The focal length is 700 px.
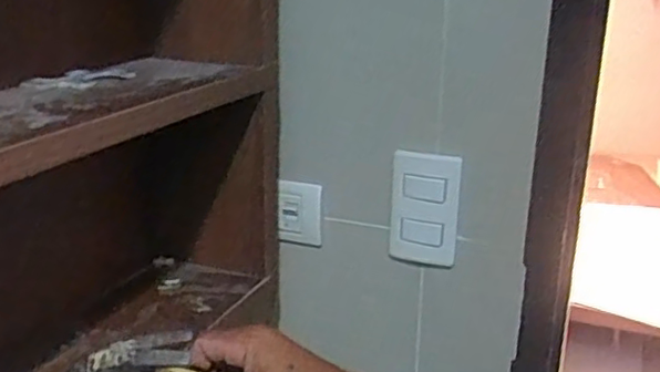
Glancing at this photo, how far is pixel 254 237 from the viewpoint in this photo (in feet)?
2.25

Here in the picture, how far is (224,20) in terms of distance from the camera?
630 mm

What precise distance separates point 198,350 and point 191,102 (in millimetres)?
188

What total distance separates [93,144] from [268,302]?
1.050 feet

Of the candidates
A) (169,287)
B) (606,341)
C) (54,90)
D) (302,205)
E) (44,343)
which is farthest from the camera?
(606,341)

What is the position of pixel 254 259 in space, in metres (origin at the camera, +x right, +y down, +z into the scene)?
(-0.075, 0.073, 0.695)

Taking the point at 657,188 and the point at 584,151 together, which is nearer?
the point at 584,151

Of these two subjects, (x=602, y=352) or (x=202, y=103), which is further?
(x=602, y=352)

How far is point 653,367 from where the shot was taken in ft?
7.07

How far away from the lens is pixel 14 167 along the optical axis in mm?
379

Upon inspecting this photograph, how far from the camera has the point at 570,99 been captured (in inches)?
27.25

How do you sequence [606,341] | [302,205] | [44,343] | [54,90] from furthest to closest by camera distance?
[606,341], [302,205], [44,343], [54,90]

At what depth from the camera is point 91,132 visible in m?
0.43

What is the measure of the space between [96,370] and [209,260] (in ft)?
0.77

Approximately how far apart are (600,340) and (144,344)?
198.8 centimetres

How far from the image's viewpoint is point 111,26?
60.8 cm

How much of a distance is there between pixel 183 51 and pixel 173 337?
0.29m

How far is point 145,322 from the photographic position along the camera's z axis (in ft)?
1.97

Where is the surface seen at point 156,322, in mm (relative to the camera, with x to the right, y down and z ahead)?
(-148, 117, 600)

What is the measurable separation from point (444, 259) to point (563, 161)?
0.15 metres

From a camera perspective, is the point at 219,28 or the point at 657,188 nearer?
the point at 219,28

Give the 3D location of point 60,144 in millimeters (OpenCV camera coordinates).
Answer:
(-155, -24, 404)

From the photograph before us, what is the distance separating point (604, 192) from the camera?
259.7 centimetres
